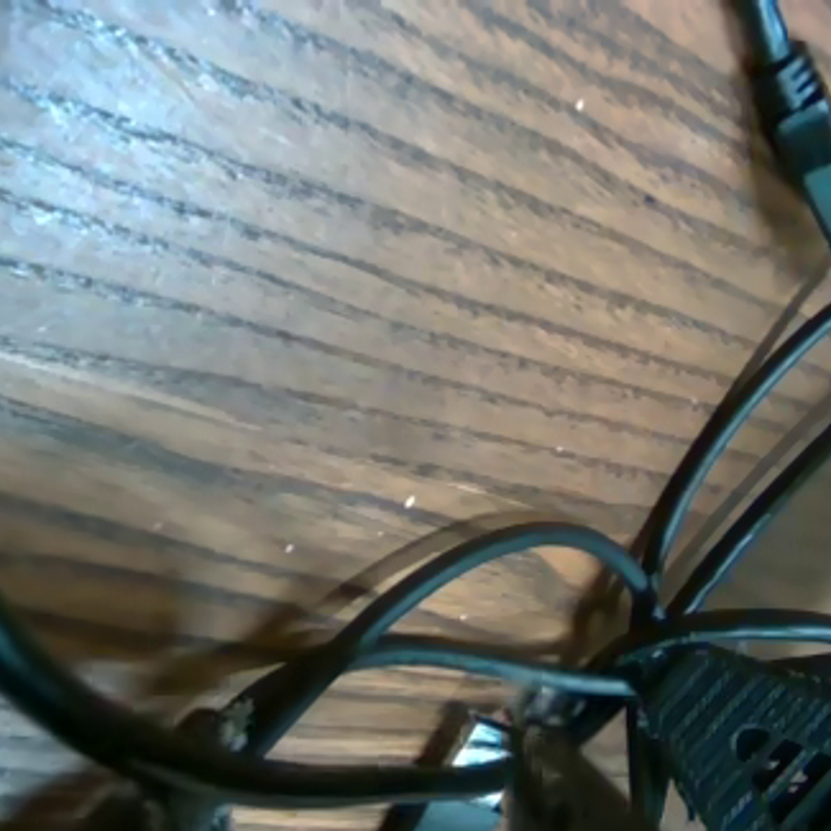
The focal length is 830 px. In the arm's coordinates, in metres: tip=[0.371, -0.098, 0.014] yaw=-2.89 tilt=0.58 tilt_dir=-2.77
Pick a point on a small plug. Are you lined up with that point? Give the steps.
Small plug: at (819, 154)
Spot straight below the gripper: (274, 647)
Error right in the picture ≈ 0.094 m
Error up in the picture ≈ 0.064 m
Picture right, in the arm's axes = (cos(yaw), sin(yaw)) = (cos(-2.89), sin(-2.89)) = (-0.969, -0.249)
Picture up, in the arm's axes = (-sin(yaw), cos(yaw)) = (0.249, -0.969)
Move = error right × picture right + error up × picture up = 0.094 × (-0.969, -0.249) + 0.064 × (0.249, -0.969) = (-0.075, -0.085) m
Target = tip + move = (0.371, -0.098) + (-0.075, -0.085) = (0.296, -0.183) m
Distance to move = √((-0.075)² + (-0.085)²) = 0.113 m
Lined up (within 0.02 m)? 0.113 ≥ 0.02, so no
